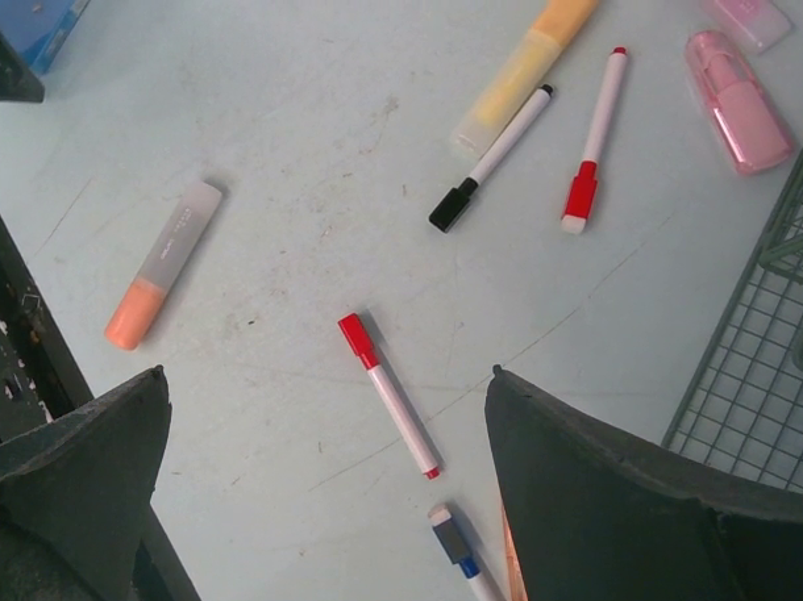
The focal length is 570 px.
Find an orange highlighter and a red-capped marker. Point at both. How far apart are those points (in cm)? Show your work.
Orange highlighter: at (174, 246), depth ≈ 36.0 cm
Red-capped marker: at (353, 329), depth ≈ 33.2 cm
Difference across the image ≈ 12.4 cm
Depth difference = 36.0 − 33.2 = 2.8 cm
Distance = √(difference across the image² + depth difference²) = √(12.4² + 2.8²) = 12.7 cm
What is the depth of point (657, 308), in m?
0.312
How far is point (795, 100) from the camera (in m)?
0.309
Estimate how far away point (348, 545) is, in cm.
33.2
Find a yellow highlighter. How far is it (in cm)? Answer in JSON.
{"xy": [539, 45], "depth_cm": 32.6}
